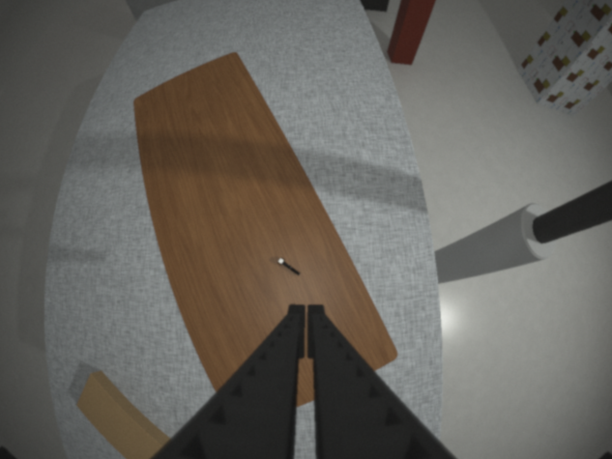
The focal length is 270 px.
Which is farther out, the bolt at (287,266) or the spot at pixel (262,133)?
spot at pixel (262,133)

Which one is deeper in the image, the spot at pixel (70,80) or the box at (119,419)?
spot at pixel (70,80)

Which is further into the scene, the spot at pixel (552,372) or the spot at pixel (572,118)?
spot at pixel (572,118)

